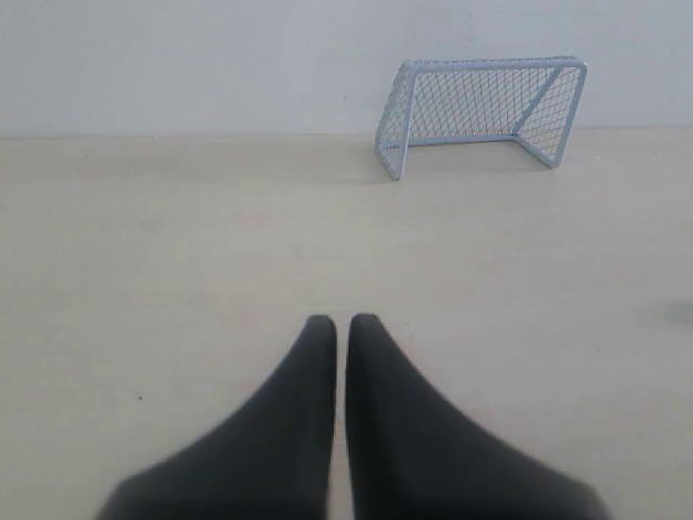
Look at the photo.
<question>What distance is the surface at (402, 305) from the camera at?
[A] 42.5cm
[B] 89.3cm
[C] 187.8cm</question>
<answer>A</answer>
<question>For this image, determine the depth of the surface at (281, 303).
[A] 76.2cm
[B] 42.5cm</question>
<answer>B</answer>
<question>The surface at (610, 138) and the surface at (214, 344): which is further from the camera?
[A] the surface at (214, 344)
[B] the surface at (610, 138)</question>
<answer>B</answer>
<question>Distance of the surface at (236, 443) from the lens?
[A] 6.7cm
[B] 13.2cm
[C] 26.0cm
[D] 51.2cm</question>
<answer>A</answer>
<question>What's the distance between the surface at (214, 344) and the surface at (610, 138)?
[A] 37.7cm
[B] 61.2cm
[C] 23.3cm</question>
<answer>B</answer>
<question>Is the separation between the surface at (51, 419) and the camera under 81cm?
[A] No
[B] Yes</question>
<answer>B</answer>
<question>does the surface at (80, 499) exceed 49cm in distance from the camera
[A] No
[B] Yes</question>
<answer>A</answer>
